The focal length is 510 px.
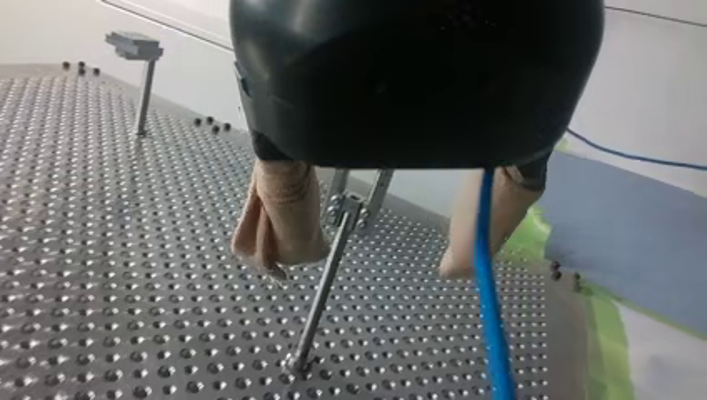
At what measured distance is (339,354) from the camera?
14.43 inches

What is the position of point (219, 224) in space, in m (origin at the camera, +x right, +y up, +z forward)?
(-0.134, -0.008, 0.486)

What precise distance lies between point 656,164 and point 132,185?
3.752ft

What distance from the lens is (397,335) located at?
0.408 m

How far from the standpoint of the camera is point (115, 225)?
427mm

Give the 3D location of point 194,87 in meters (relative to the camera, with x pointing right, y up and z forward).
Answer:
(-0.407, 0.316, 1.251)

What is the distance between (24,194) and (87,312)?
163 millimetres

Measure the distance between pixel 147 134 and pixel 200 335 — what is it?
37.7 cm

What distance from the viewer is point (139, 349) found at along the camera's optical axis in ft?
1.029

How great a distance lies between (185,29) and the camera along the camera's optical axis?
1250 mm

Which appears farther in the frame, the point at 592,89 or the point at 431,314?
the point at 592,89

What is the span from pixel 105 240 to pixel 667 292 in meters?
0.683

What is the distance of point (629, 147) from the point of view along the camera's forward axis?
3.864ft

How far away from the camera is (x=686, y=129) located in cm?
114.1

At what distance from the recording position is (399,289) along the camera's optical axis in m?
0.480

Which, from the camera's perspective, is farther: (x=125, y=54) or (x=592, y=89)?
(x=592, y=89)

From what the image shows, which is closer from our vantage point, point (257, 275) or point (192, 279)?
point (192, 279)

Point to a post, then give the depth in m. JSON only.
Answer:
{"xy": [320, 304], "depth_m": 0.322}
